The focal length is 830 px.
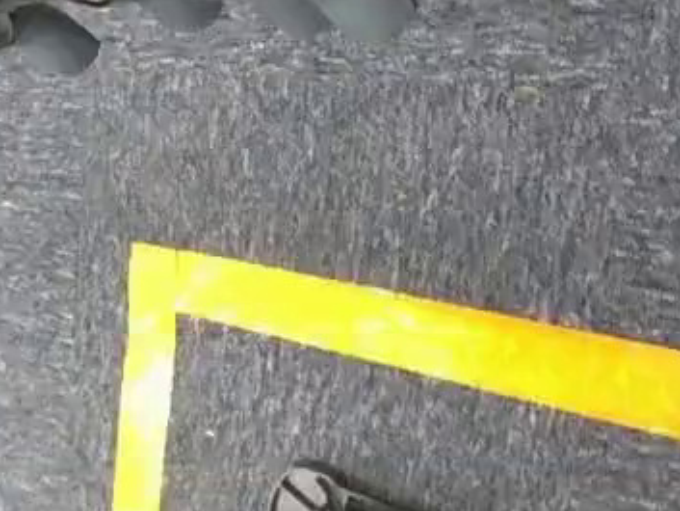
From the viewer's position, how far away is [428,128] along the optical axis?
23.89 inches

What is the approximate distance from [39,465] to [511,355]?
19.20 inches

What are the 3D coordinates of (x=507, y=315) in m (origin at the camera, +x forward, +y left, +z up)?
(0.596, -0.112, -0.042)

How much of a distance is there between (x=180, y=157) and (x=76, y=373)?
0.239 m

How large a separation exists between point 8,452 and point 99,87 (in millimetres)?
390

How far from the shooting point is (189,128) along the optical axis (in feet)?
2.250

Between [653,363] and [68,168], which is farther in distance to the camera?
[68,168]

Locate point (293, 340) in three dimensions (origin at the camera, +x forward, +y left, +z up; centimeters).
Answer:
(66.5, 3.9, -6.8)

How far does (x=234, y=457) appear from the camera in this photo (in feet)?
2.296

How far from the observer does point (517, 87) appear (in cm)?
58.0

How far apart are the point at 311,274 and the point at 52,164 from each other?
11.07 inches

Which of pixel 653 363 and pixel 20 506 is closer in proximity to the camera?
pixel 653 363

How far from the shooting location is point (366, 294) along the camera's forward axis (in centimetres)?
63.7

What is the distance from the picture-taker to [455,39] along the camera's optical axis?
593 mm

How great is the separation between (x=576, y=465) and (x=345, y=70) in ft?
1.056

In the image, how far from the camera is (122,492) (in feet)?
2.484

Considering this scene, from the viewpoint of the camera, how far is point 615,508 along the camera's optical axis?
1.890 ft

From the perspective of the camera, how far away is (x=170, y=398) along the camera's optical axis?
72.1 cm

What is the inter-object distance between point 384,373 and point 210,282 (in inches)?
6.51

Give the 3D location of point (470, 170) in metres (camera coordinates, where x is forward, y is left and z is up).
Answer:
(0.598, -0.088, 0.058)

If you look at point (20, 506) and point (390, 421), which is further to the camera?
point (20, 506)
